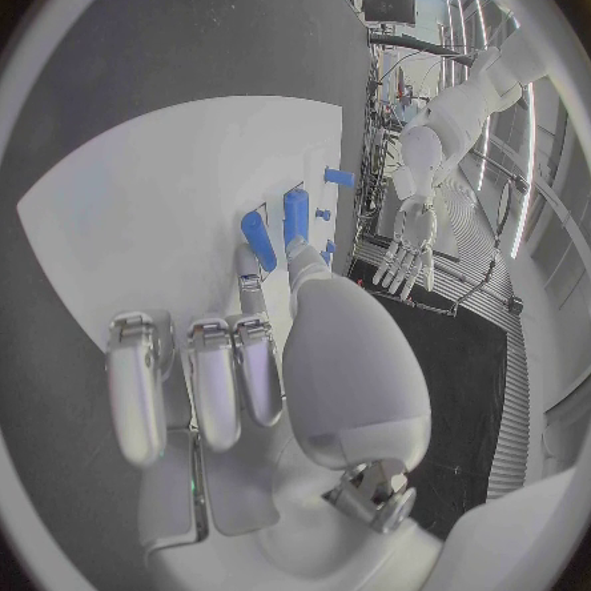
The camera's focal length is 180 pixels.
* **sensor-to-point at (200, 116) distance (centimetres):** 8
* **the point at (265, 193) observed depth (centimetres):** 15
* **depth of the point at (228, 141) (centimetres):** 10
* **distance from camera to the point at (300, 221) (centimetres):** 16
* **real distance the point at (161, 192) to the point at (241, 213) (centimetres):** 7
